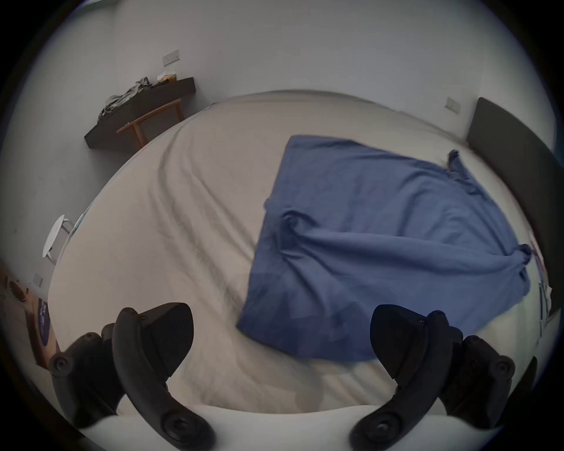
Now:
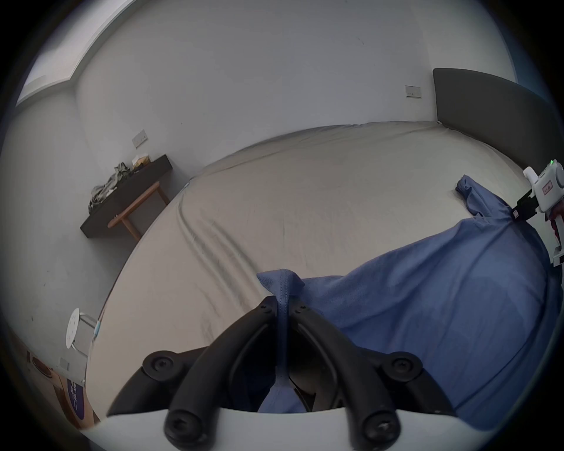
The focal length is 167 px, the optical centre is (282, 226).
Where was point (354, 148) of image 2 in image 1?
[382, 121]
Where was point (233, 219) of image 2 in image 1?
[257, 132]
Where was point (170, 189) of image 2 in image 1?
[188, 109]
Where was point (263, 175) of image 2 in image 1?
[292, 111]
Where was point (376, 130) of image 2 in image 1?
[406, 119]
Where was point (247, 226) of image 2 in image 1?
[270, 139]
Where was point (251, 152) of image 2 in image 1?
[280, 95]
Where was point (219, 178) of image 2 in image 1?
[244, 106]
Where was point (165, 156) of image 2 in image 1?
[192, 78]
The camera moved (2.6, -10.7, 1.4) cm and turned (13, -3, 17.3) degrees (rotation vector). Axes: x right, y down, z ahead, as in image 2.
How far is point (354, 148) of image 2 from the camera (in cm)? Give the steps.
Same point in image 1: (382, 121)
Lens distortion: too large to triangulate
Estimated depth ≈ 59.0 cm
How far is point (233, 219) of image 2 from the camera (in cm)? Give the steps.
Same point in image 1: (257, 132)
Lens distortion: too large to triangulate
Estimated depth ≈ 42.0 cm
